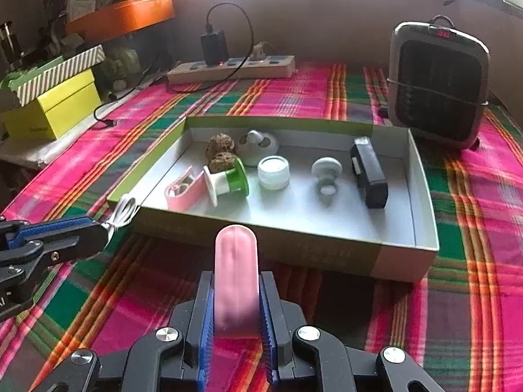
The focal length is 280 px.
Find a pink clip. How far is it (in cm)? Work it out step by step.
Location: (236, 248)
Endpoints: (214, 281), (258, 281)
Apparent span = 258 - 214 = 44 px
Actual span ≈ 1.7 cm
Distance = focal length × actual span / apparent span = 280 × 1.7 / 44 = 10.8 cm
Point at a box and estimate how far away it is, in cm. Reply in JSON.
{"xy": [368, 254], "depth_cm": 14.9}
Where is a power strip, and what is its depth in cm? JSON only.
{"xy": [274, 67], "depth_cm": 44.6}
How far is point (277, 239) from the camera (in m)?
0.168
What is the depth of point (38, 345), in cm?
16.1
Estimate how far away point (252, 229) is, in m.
0.170
